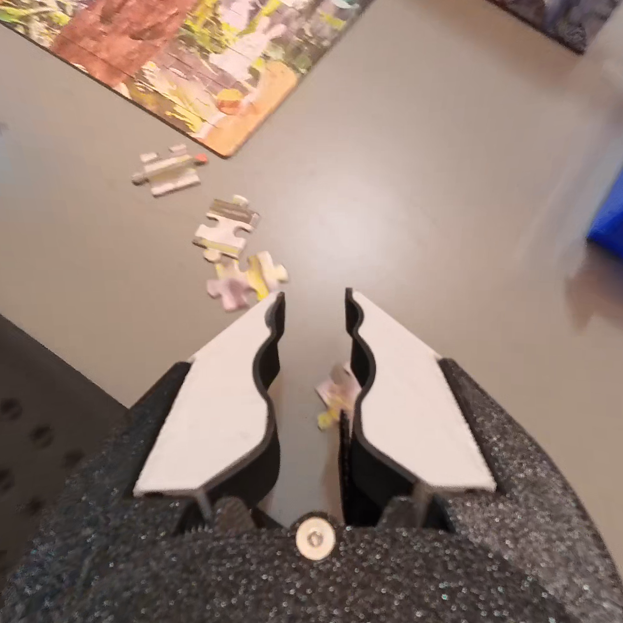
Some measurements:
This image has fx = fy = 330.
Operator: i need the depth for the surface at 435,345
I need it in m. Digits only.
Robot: 0.190
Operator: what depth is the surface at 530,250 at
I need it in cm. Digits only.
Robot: 20.9
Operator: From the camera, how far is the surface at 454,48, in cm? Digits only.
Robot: 26.3
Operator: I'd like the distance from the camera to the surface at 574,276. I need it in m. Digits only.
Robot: 0.203
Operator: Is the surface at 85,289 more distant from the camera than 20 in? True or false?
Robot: false
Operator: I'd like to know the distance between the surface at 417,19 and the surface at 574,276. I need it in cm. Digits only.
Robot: 23.4
